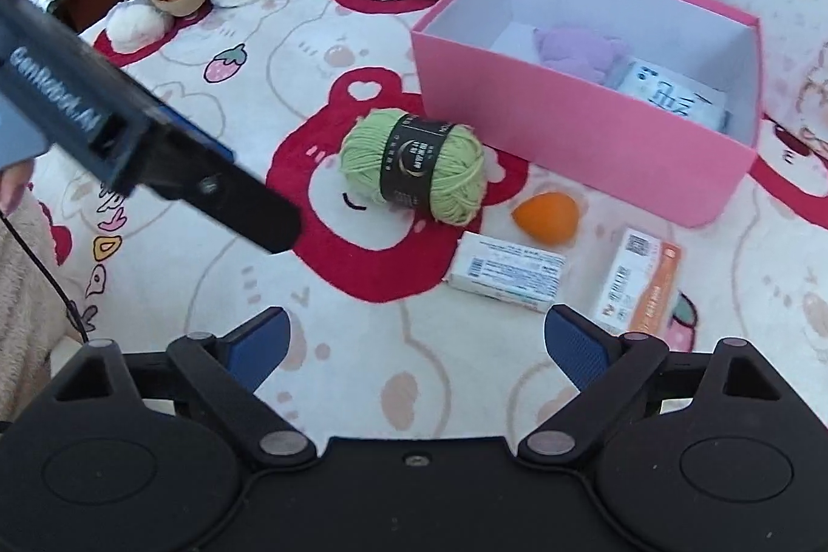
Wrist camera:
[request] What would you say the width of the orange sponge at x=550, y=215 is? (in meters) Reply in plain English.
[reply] Width-wise, the orange sponge at x=550, y=215 comes in at 0.044m.
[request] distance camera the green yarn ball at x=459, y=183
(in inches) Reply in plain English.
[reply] The green yarn ball at x=459, y=183 has a depth from the camera of 12.9in.
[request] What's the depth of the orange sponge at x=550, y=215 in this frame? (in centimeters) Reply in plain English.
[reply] Looking through the camera, the orange sponge at x=550, y=215 is about 33.3cm away.
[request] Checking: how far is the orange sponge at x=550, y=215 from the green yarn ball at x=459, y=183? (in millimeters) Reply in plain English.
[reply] Between the orange sponge at x=550, y=215 and the green yarn ball at x=459, y=183, the distance is 75mm.
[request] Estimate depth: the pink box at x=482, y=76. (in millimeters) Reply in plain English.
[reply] The pink box at x=482, y=76 has a depth from the camera of 341mm.
